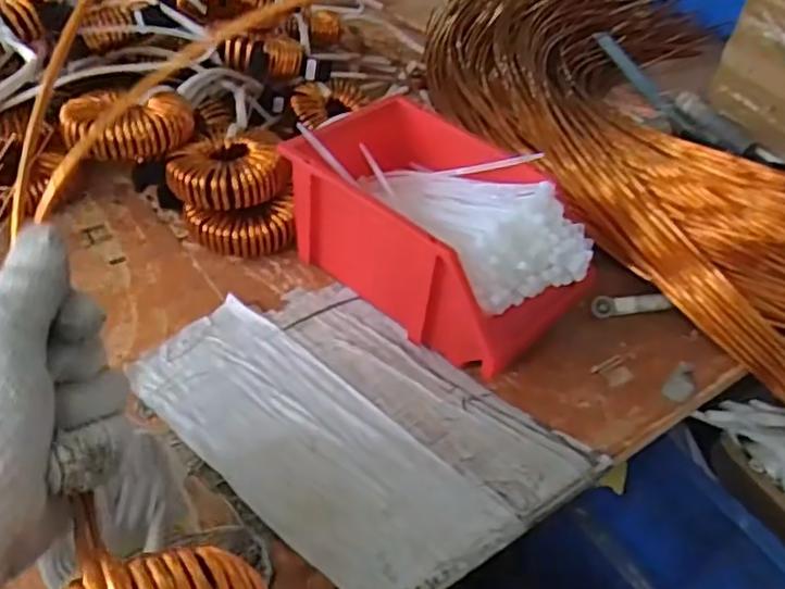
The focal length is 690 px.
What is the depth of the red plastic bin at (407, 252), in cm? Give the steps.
Edges: (288, 139), (548, 327)
Actual size ≈ 28.4 cm
Size in the image = √((548 − 288)² + (327 − 139)²) = 321 px
Distance from the camera = focal length × actual size ÷ size in the image = 690 × 28.4 ÷ 321 = 61.0 cm
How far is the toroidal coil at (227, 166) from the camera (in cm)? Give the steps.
Edges: (167, 184), (289, 163)
Actual size ≈ 11.5 cm
Size in the image = √((289 − 167)² + (184 − 163)²) = 124 px
Distance from the camera = focal length × actual size ÷ size in the image = 690 × 11.5 ÷ 124 = 64.0 cm
